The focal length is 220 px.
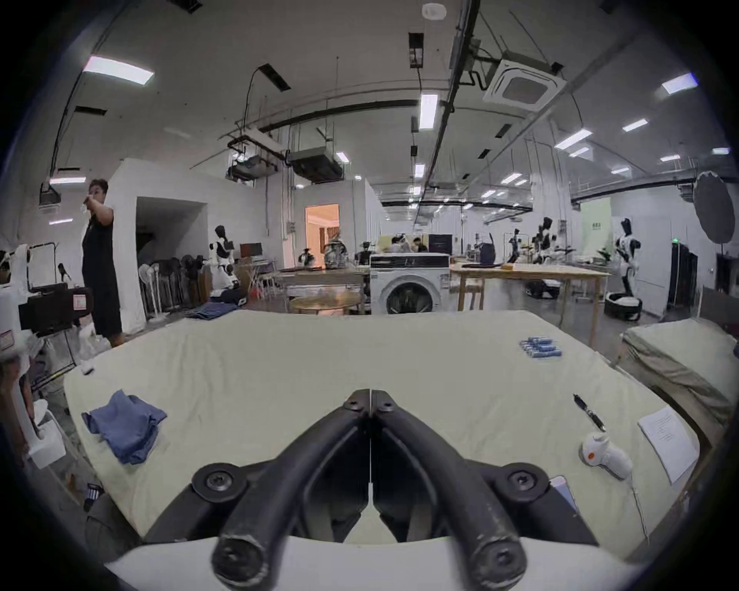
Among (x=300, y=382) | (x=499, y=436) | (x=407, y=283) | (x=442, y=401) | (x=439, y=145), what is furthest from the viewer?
(x=439, y=145)

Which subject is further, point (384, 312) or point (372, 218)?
point (372, 218)

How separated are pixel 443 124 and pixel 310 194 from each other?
180.69 inches

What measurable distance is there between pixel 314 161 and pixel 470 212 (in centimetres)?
629.7

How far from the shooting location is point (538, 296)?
133.70 inches

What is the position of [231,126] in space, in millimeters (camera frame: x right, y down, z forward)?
(-4088, -5040, 4322)

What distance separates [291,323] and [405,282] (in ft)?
2.968

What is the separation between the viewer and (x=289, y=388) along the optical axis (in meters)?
0.522

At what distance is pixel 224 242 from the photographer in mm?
3498

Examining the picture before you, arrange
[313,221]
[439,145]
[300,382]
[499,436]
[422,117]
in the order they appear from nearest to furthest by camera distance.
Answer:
[499,436], [300,382], [422,117], [439,145], [313,221]

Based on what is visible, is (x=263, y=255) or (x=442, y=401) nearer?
(x=442, y=401)

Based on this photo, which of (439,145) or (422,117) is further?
(439,145)

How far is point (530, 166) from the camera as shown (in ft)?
15.993

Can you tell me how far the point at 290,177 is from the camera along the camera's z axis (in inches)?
244.02

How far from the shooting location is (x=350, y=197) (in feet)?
21.026

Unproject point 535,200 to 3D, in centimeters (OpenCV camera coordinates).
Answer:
(521.2, -299.4, 516.9)

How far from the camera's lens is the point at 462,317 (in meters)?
1.016

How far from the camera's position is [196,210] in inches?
164.14

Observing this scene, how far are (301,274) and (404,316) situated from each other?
3.471 feet

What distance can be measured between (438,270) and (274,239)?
235.22 inches

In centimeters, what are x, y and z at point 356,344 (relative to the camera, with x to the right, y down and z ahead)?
(-4.8, 18.1, 79.2)

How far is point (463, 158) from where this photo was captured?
783.1 cm

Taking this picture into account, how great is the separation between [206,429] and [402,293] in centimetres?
151.9
